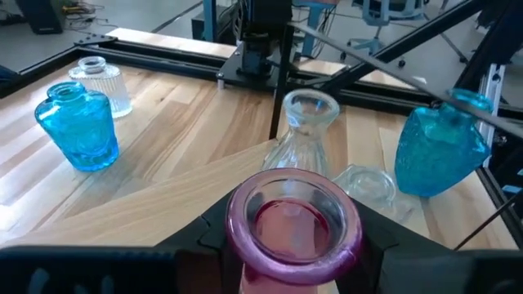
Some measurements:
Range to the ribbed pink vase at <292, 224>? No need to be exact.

about 3 inches

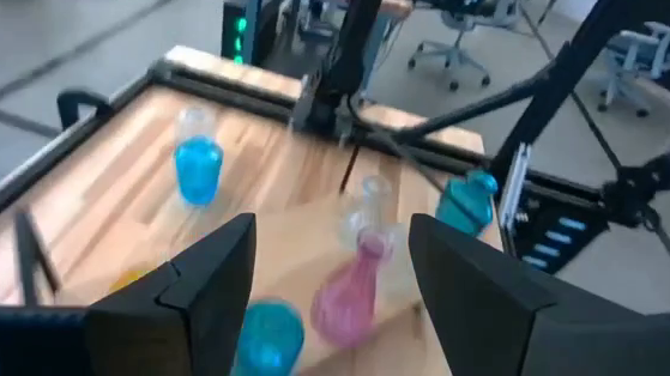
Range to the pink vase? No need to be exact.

about 16 inches

